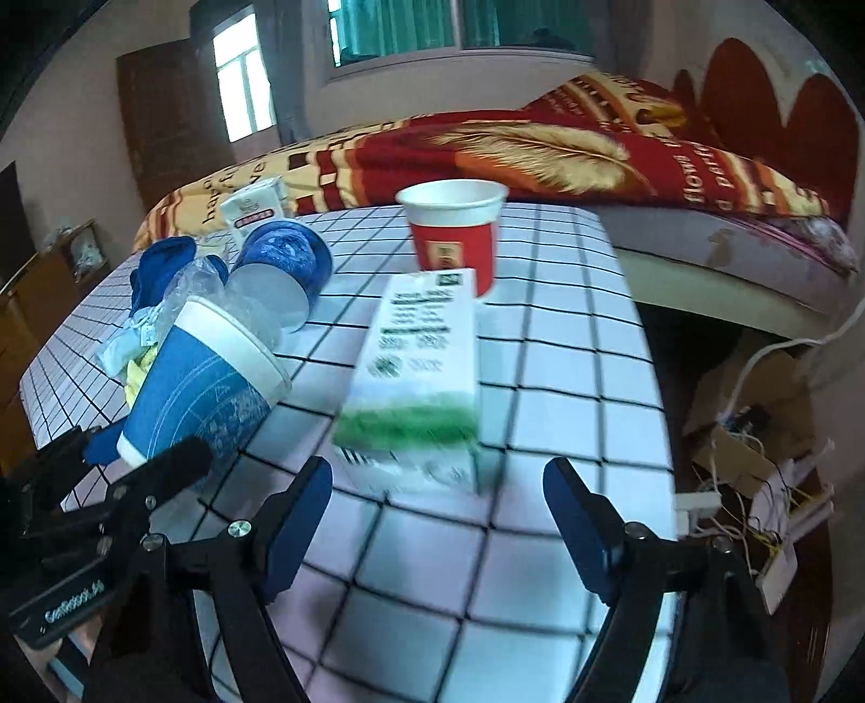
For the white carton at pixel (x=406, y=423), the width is 5 cm.
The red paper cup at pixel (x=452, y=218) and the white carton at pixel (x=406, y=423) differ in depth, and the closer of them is the white carton.
